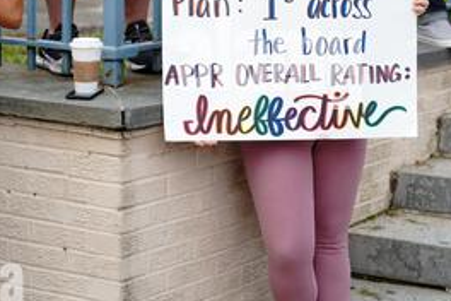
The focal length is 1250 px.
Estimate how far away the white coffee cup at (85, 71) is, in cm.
383.2
